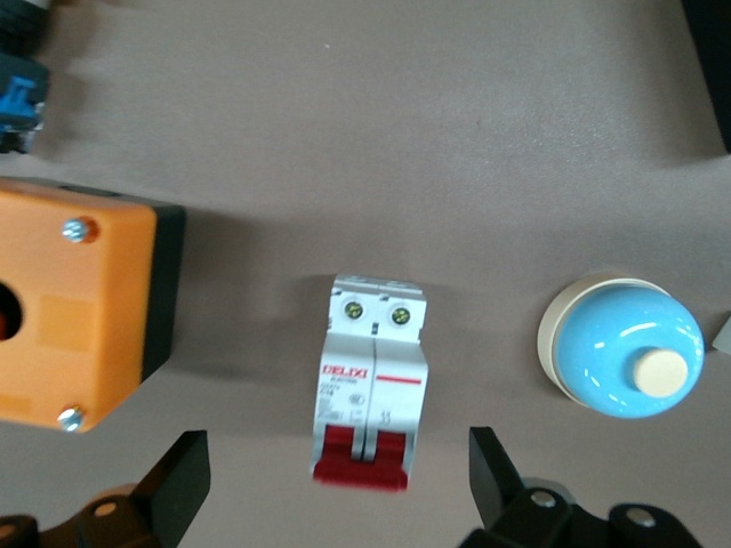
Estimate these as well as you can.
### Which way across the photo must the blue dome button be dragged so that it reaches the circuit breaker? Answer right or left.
left

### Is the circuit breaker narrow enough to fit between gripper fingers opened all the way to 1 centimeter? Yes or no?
No

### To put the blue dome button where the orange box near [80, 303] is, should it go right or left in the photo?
left

